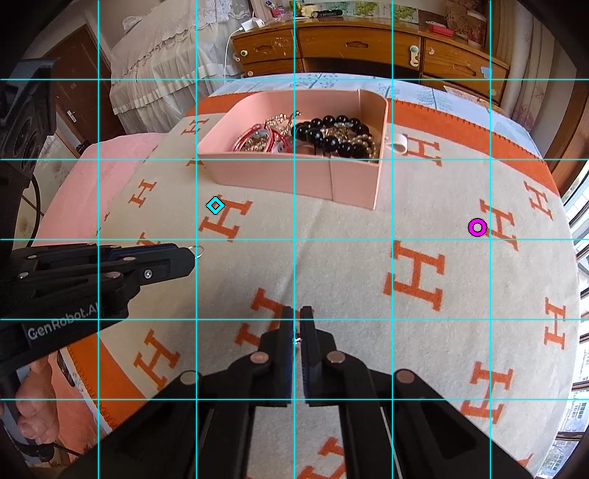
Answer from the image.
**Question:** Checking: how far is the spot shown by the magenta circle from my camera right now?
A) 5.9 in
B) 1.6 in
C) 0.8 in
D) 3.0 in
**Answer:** A

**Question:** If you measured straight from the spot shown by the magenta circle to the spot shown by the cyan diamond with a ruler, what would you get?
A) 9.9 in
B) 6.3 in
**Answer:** A

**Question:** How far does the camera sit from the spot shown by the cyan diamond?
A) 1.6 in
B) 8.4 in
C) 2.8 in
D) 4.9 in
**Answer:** B

